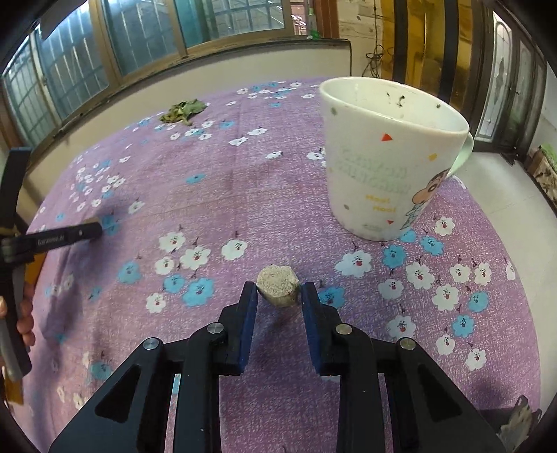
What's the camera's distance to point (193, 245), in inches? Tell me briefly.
From the lens, point (193, 245) is about 6.9 in away.
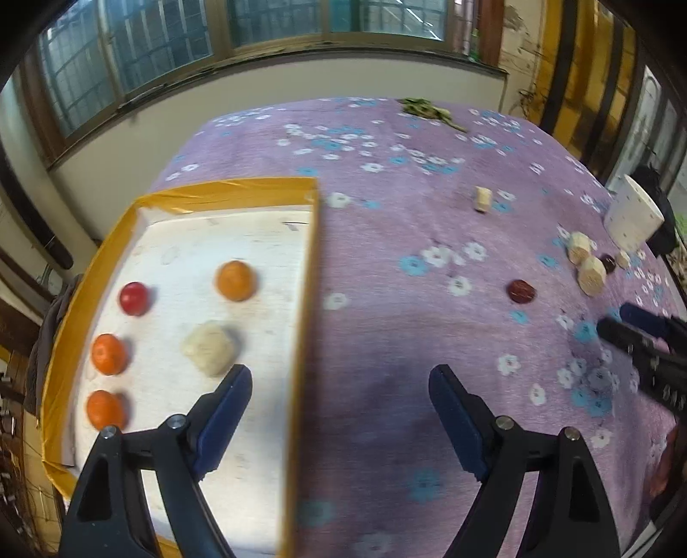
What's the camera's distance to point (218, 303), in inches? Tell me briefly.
From the lens, point (218, 303) is about 7.9 in away.
